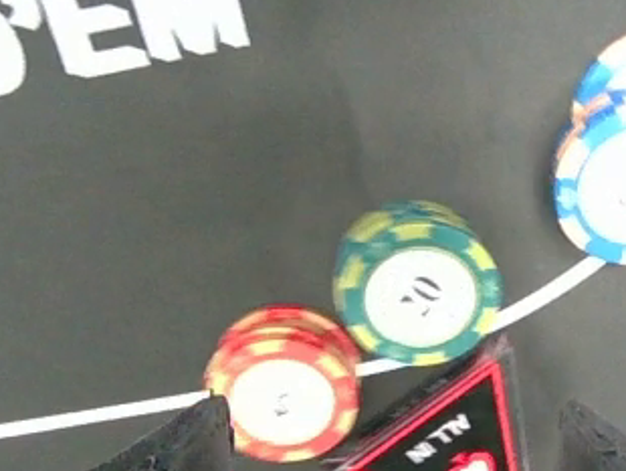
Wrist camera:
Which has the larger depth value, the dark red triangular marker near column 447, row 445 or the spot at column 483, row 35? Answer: the dark red triangular marker near column 447, row 445
